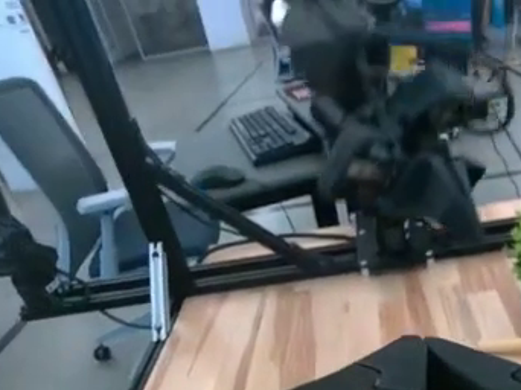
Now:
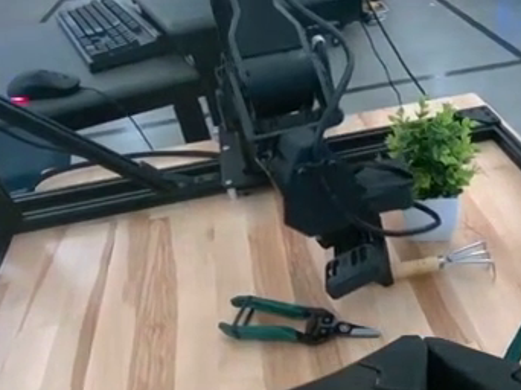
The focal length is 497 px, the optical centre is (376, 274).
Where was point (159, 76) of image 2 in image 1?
[307, 170]
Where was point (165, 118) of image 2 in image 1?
[305, 206]
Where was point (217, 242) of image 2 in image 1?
[351, 315]
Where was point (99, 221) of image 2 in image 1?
[253, 291]
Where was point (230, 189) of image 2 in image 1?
[364, 269]
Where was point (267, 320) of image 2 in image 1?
hidden
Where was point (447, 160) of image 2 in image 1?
out of view
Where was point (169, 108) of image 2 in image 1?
[308, 198]
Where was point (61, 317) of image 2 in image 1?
[219, 370]
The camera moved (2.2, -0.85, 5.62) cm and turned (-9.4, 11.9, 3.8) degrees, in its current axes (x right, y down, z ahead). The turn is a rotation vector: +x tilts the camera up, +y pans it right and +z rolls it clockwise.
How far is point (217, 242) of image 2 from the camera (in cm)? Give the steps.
Match in image 1: (351, 315)
Lens distortion: small
Without the rotation = (351, 315) rotated by (9.4, -11.9, -3.8) degrees = (245, 238)
Parallax in x = 245 - 217 = 28 px
Pixels from centre = 245 - 376 = -131 px
Depth = (focal length × move right - pixels from centre × move ahead) / parallax = (497 × 2.2 - (-131) × 5.62) / 28 = (1093.4 - (-736.22)) / 28 = 1829.62 / 28 = 65.3 cm
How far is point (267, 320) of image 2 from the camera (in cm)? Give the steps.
Match in image 1: hidden, so can't triangulate
Depth ≈ 53.7 cm
